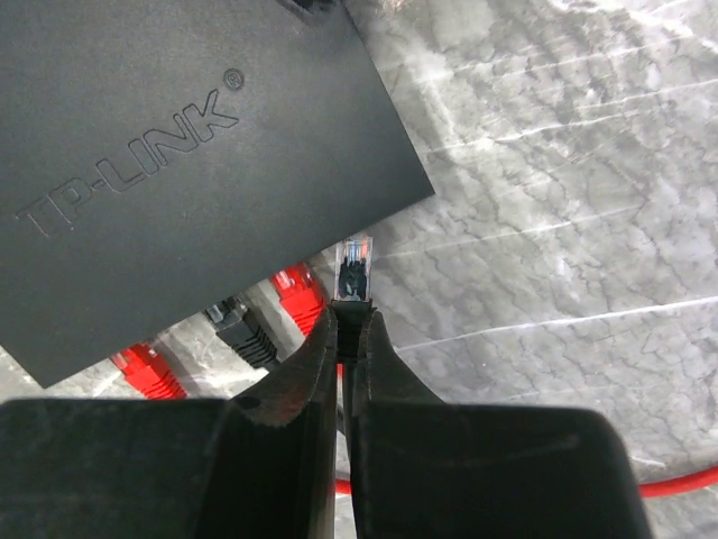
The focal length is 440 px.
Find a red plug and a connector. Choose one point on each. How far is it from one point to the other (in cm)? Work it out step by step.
Red plug: pixel (146, 370), depth ≈ 16.7 cm
Connector: pixel (236, 322), depth ≈ 15.9 cm
Offset across the image ≈ 4.1 cm
Depth offset = 16.7 − 15.9 = 0.8 cm
Total distance = √(offset across the image² + depth offset²) = √(4.1² + 0.8²) = 4.2 cm
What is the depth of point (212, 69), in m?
0.118
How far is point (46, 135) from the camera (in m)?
0.127
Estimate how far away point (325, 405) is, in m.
0.078
